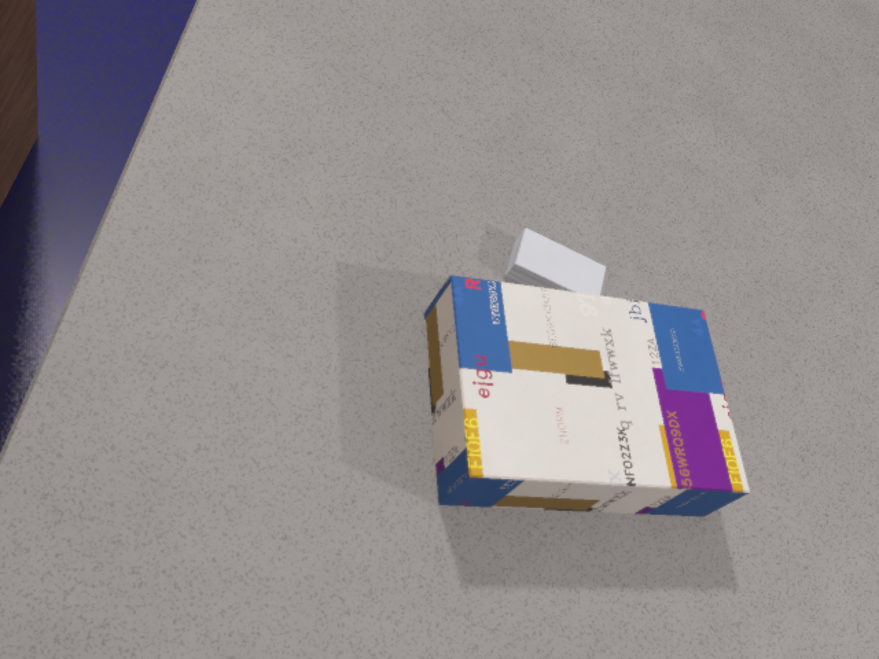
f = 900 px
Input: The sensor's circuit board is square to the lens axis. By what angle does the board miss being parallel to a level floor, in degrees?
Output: 36
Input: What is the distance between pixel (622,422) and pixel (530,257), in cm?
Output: 10.7
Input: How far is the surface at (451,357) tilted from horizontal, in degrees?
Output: 89
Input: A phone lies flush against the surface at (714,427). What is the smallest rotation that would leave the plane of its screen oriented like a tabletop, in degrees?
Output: 0
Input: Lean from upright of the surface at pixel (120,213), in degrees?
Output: 90
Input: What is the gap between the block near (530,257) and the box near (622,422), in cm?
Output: 1.1
